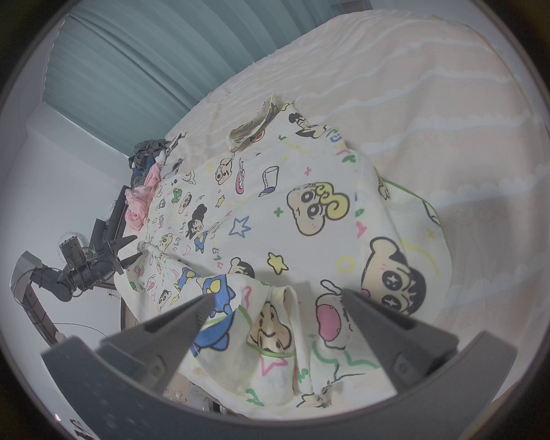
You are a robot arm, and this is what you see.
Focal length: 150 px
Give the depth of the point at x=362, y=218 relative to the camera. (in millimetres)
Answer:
Its depth is about 77 millimetres.
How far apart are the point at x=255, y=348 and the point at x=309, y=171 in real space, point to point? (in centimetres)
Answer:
Looks like 14.2 centimetres.
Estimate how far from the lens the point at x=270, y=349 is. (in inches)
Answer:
Maybe 3.1 inches.
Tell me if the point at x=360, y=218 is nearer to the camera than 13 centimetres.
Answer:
yes
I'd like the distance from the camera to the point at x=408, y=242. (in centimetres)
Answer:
It's about 6.3 centimetres away.
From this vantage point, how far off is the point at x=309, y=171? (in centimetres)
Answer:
About 12.0 centimetres from the camera.
